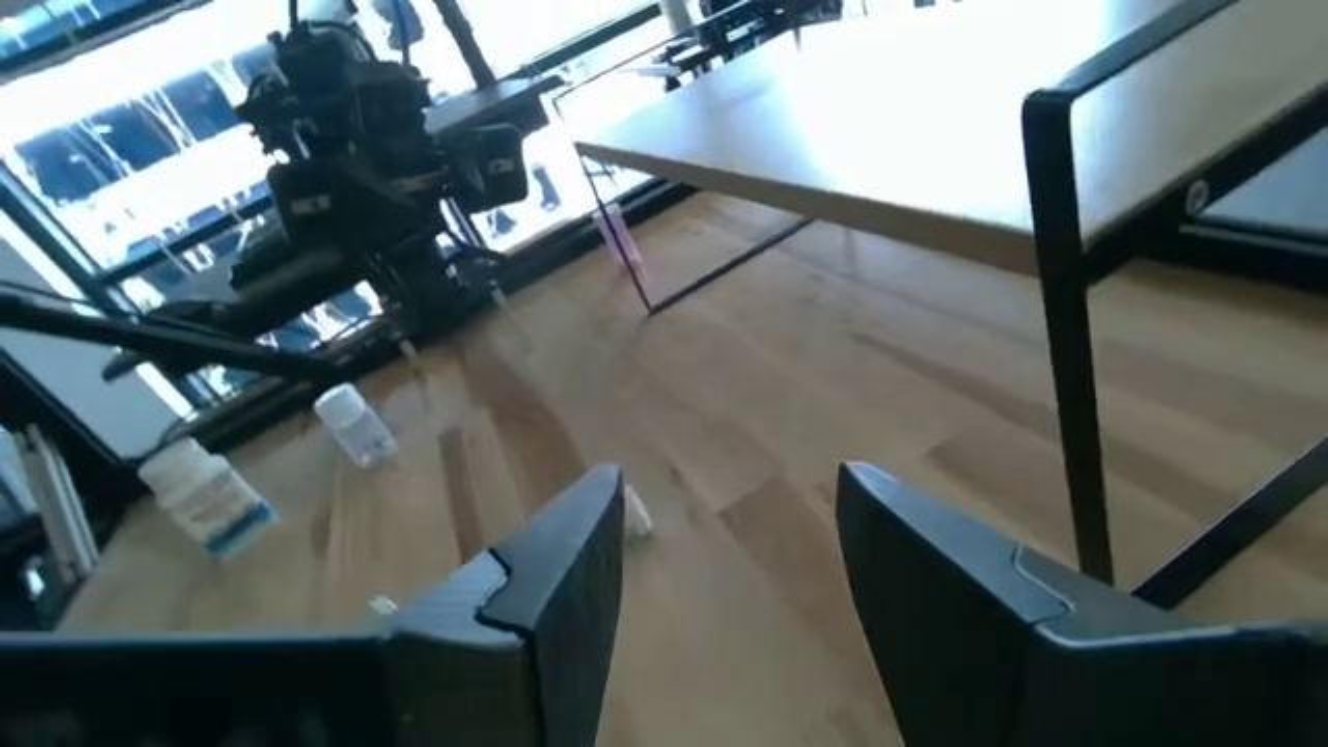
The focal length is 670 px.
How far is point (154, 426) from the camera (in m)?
0.724
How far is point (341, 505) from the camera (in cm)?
48.6
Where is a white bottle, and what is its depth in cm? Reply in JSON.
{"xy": [362, 434], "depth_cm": 51.0}
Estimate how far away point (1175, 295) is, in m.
0.340
